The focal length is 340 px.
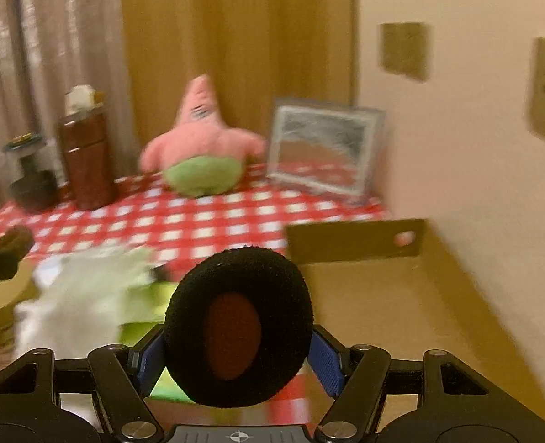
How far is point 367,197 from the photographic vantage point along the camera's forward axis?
604mm

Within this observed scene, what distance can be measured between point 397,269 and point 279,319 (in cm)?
36.2

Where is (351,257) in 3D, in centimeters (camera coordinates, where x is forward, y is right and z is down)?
(46.6, 11.0, 4.9)

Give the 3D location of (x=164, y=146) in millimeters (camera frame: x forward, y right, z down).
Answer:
(619, -203, -146)

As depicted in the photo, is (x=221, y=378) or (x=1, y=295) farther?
(x=1, y=295)

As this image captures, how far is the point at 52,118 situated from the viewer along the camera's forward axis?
1403 mm

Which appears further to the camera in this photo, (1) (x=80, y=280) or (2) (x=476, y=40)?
(2) (x=476, y=40)

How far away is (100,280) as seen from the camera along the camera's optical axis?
0.828 ft

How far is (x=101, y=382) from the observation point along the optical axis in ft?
0.237

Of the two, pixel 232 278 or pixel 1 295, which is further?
pixel 1 295

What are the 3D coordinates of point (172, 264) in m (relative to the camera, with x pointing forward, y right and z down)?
(0.476, -0.144, 0.061)

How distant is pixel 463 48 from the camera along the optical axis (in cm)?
32.5

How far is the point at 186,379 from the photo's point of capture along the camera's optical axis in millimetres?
125

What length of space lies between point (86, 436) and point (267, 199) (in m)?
0.597

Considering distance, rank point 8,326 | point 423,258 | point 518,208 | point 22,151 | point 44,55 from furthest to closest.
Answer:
point 44,55
point 22,151
point 423,258
point 518,208
point 8,326

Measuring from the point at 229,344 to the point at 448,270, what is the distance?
355mm

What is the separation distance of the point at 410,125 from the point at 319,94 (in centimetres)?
28.1

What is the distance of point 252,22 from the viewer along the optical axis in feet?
2.063

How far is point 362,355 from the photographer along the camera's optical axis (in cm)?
9.9

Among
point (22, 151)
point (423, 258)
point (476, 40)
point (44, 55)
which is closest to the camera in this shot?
point (476, 40)

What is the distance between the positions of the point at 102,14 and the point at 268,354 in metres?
1.691

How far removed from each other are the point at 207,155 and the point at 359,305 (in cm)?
37.9

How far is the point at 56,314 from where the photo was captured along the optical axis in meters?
0.219
